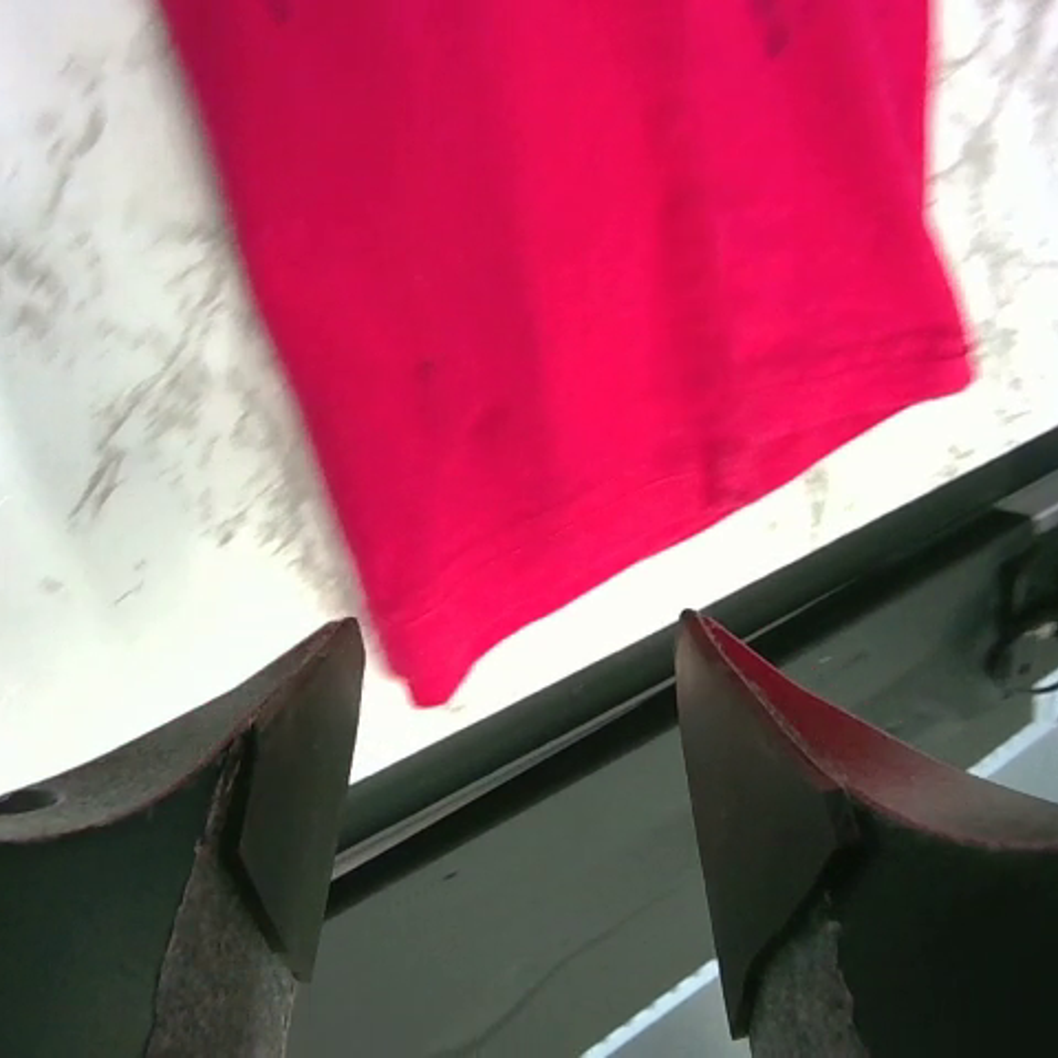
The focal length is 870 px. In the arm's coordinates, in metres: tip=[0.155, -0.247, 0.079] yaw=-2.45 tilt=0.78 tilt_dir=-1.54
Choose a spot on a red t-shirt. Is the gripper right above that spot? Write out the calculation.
Red t-shirt: at (591, 258)
Going straight down, the gripper lands at: (378, 548)
Error right in the image ≈ 0.062 m
Error up in the image ≈ 0.064 m
Image right, in the arm's axes = (cos(yaw), sin(yaw)) = (cos(-2.45), sin(-2.45)) = (-0.770, -0.638)
Image up, in the arm's axes = (-sin(yaw), cos(yaw)) = (0.638, -0.770)
Move = error right * image right + error up * image up = 0.062 * (-0.770, -0.638) + 0.064 * (0.638, -0.770) = (-0.007, -0.089) m
Goal = tip + move = (0.155, -0.247) + (-0.007, -0.089) = (0.148, -0.336) m
Distance to move = sqrt((-0.007)^2 + (-0.089)^2) = 0.089 m
Lined up (within 0.02 m)? 0.089 >= 0.02, so no
